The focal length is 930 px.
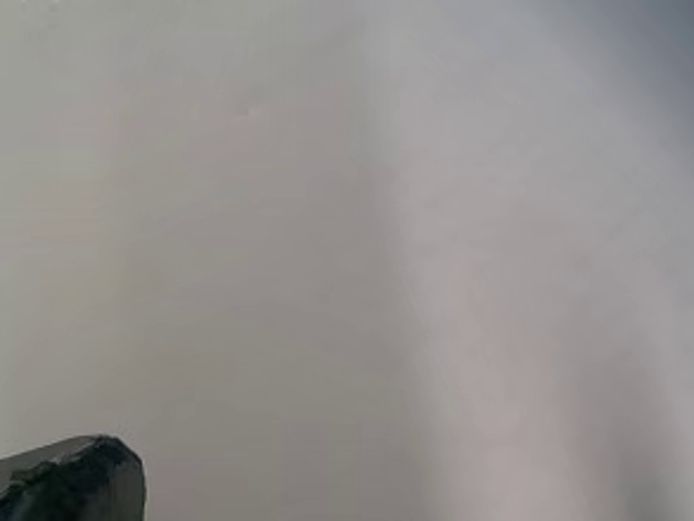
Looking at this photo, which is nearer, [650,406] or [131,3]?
[650,406]

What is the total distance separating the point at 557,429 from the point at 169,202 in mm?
88

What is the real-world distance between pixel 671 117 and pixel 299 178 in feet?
0.24

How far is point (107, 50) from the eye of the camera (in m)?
0.21

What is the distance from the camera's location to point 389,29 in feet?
0.65

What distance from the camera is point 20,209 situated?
0.19 meters

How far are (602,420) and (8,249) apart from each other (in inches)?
4.70

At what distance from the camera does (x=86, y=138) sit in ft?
0.65

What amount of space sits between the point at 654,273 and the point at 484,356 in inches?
1.33

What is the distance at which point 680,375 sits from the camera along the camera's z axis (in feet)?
0.50

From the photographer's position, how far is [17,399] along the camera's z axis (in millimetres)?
174

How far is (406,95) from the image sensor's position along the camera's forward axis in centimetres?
19.0

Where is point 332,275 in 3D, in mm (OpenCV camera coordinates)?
(-2, 3, 174)

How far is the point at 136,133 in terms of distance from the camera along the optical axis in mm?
197

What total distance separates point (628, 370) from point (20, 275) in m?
0.12

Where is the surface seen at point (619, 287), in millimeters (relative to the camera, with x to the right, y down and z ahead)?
(48, 5, 163)

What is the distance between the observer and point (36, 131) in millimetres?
203

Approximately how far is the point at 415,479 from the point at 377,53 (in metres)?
0.09

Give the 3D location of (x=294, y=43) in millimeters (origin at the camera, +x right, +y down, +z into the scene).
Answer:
(-11, -44, 201)
